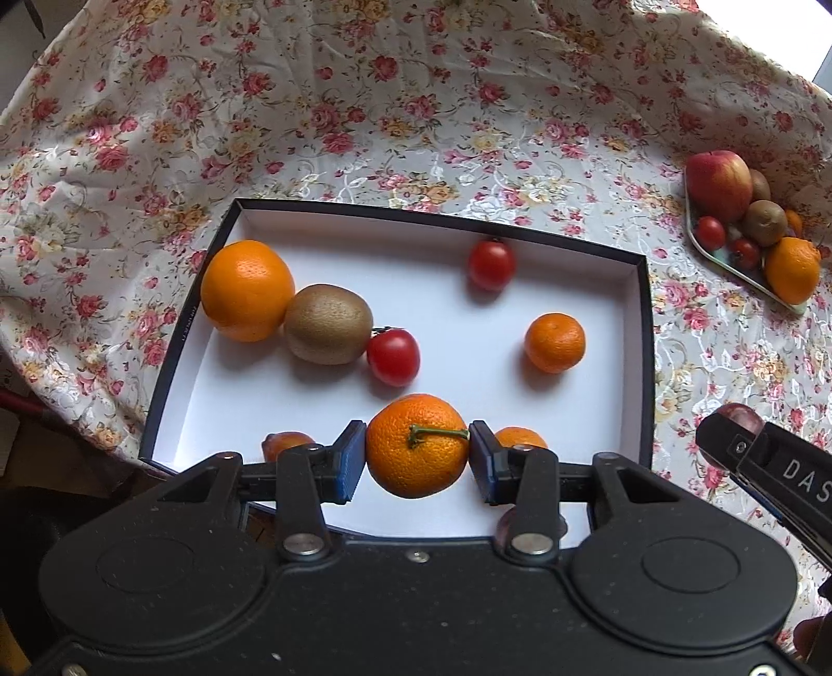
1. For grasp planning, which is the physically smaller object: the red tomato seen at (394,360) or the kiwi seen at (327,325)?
The red tomato
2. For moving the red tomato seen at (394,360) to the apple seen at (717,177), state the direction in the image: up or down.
Up
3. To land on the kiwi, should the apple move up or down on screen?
Down
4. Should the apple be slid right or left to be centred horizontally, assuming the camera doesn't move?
Left
